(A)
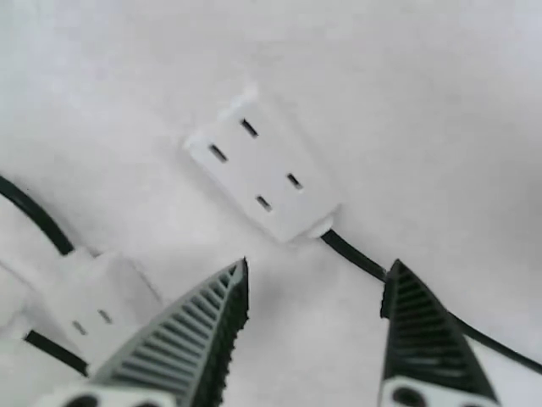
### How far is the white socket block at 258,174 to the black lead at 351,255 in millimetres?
Around 52 millimeters, point to point.

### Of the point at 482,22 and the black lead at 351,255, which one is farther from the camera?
My answer is the black lead at 351,255.

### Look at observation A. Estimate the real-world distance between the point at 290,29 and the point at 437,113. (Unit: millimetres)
They're about 59 millimeters apart.

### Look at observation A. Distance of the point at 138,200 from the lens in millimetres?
About 152 millimeters.

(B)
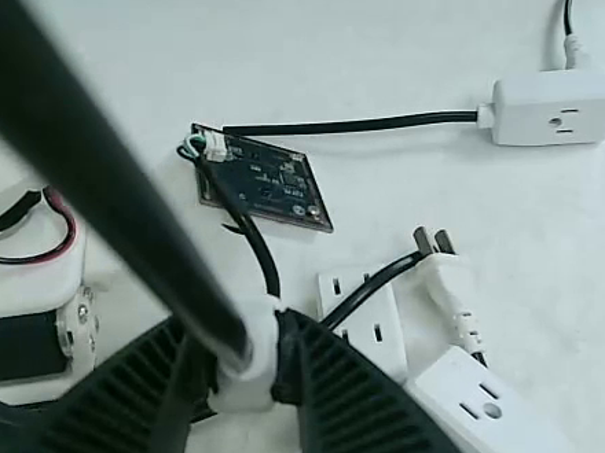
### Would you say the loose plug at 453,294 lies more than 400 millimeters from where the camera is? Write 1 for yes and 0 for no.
0

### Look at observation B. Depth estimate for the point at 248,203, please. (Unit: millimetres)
Roughly 277 millimeters.

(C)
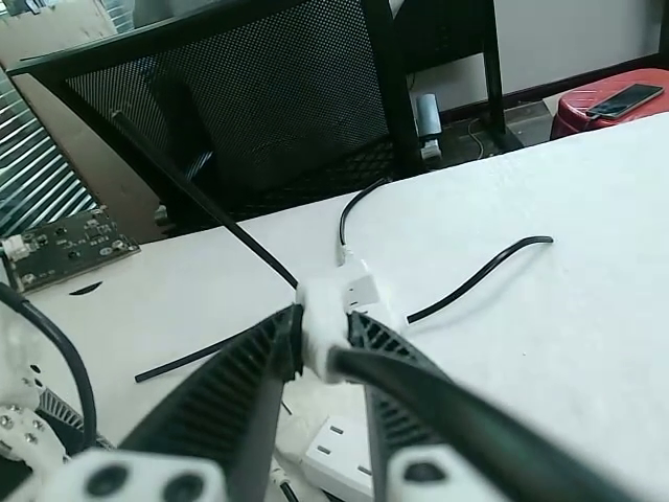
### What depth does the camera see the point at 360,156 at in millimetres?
Approximately 712 millimeters.

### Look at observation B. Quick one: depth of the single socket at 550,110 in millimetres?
Estimated at 272 millimeters.

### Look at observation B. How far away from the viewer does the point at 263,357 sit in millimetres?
116 millimeters from the camera.

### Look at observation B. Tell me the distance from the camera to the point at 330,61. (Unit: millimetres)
345 millimeters or so.

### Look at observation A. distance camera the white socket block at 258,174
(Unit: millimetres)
I'd say 141 millimeters.

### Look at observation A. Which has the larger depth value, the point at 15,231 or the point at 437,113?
The point at 15,231 lies farther out.

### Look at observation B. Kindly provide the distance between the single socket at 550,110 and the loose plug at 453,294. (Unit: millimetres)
They're about 97 millimeters apart.

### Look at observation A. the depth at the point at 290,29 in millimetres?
Its depth is about 127 millimeters.

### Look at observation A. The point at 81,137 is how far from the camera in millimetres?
Roughly 142 millimeters.

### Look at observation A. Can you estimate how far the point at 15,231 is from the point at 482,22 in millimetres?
~191 millimeters

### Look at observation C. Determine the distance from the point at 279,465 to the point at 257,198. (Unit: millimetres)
My estimate is 555 millimeters.

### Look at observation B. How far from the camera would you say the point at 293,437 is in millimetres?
I'd say 225 millimeters.

